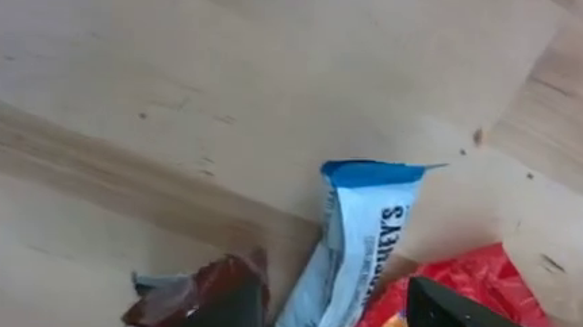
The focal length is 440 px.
Suppose a robot must pull the red packet at pixel (491,279), not push it, so it lines up with the image centre. Which side of the red packet at pixel (491,279) should the gripper hold, left or right?
=> left
Which way, right or left in the camera's view, would the brown bar at pixel (188,296) move if kicked on the side turned away from the red packet at pixel (491,279)?
=> right
If the image were rotated 90 degrees counterclockwise, would the brown bar at pixel (188,296) be above or below the blue-and-silver bar at pixel (355,261)?
=> below
